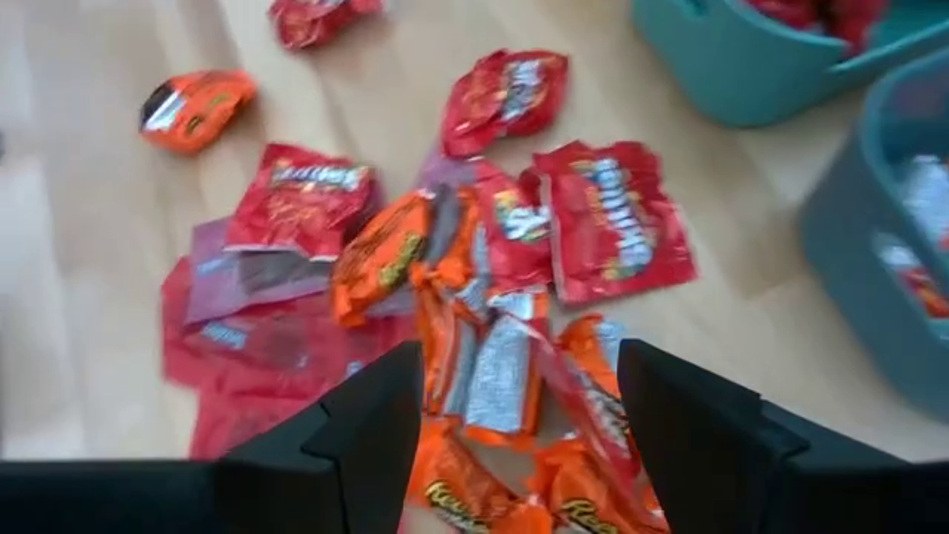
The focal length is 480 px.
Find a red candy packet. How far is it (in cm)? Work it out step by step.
Position in the image: (506, 101)
Opposite edges: (443, 119), (567, 73)
Span in the image = √((567 − 443)² + (119 − 73)²) = 132 px
Physical span ≈ 7.6 cm
Depth = focal length × physical span ÷ span in the image = 480 × 7.6 ÷ 132 = 27.6 cm
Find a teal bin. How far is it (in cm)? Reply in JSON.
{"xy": [756, 68], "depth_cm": 20.4}
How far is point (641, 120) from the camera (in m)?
0.266
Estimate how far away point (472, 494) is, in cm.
20.1
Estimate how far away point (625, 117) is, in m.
0.267
